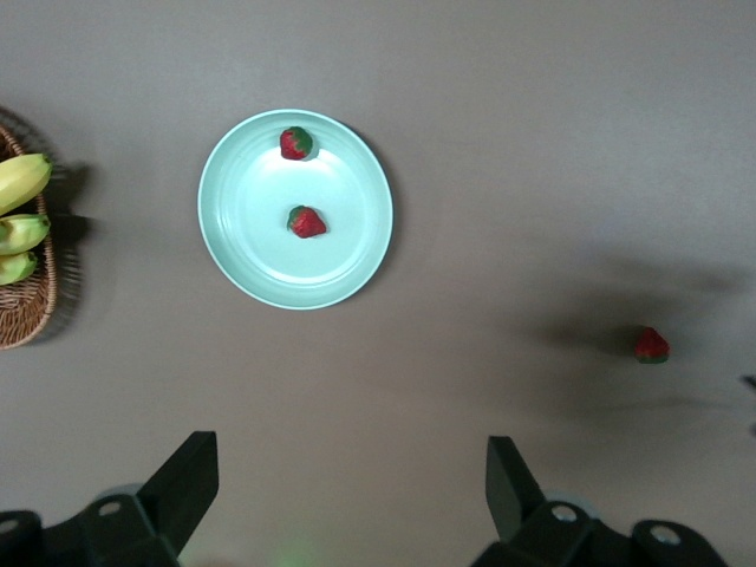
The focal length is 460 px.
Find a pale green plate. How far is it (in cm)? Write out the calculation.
Location: (254, 242)
Opposite edges: (223, 137), (367, 281)
Span in pixels = √((367 - 223)² + (281 - 137)²) = 204 px
Actual span ≈ 19.9 cm
Distance = focal length × actual span / span in pixels = 460 × 19.9 / 204 = 44.9 cm
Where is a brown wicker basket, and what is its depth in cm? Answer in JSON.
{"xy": [27, 310], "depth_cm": 53.2}
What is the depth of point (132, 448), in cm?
59.0
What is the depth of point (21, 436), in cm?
60.4
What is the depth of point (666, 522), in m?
0.099
